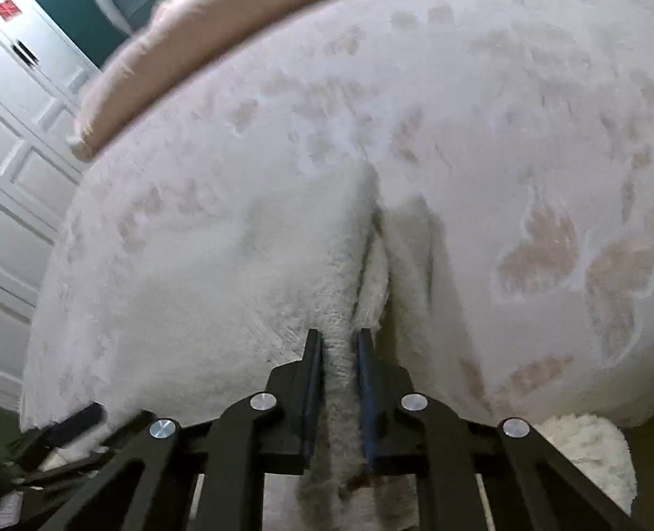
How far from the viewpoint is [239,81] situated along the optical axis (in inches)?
21.46

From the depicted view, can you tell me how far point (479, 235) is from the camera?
22.5 cm

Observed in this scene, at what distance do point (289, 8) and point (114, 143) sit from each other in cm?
64.1

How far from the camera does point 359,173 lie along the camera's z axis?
214 millimetres

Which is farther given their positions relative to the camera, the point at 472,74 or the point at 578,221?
the point at 472,74

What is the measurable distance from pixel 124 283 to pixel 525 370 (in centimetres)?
48.3

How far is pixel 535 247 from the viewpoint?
202mm

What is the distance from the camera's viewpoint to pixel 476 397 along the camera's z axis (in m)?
0.180

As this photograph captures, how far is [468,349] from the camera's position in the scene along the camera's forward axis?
19.6 cm

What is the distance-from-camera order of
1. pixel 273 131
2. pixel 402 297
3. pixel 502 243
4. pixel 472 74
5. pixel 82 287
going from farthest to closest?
pixel 82 287, pixel 273 131, pixel 472 74, pixel 502 243, pixel 402 297

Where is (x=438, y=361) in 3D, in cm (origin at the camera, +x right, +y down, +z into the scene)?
(7.2, 6.3, 20.2)

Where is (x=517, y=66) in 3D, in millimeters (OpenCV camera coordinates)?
(209, -221, 277)

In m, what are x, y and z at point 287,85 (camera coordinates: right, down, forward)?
(-0.063, -0.270, 0.450)

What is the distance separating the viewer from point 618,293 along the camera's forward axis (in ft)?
0.521

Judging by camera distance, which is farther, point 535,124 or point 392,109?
point 392,109

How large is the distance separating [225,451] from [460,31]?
49.9 cm

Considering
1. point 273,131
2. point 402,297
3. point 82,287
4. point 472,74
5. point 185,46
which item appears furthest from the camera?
point 185,46

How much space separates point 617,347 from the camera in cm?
14.7

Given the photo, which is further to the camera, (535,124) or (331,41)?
(331,41)

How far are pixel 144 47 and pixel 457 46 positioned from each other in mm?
821

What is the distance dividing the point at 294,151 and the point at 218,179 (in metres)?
0.115

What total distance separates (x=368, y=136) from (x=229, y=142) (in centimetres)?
22.5

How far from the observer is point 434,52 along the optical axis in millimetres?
344
